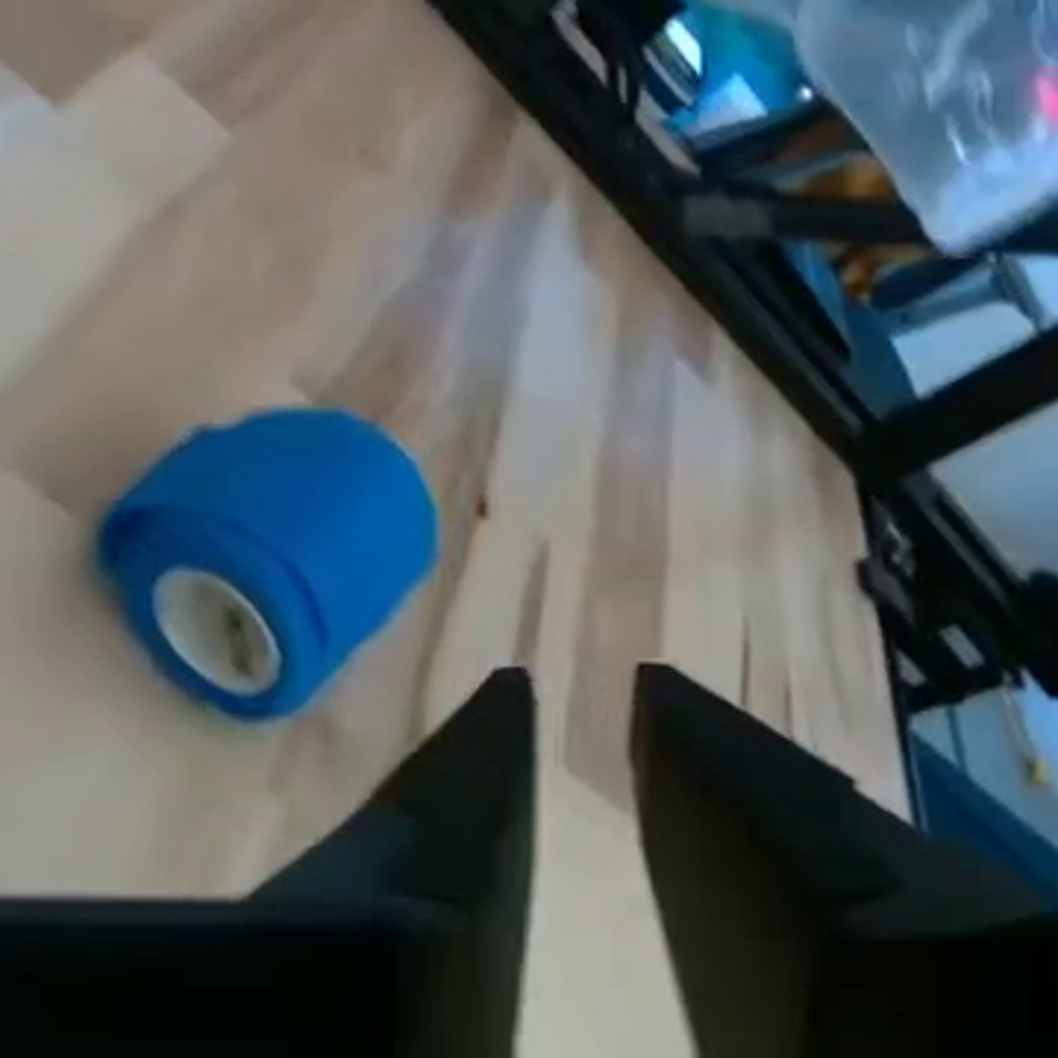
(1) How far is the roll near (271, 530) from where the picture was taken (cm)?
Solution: The depth is 18.6 centimeters.
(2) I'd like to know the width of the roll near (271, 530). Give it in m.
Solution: 0.070 meters wide.
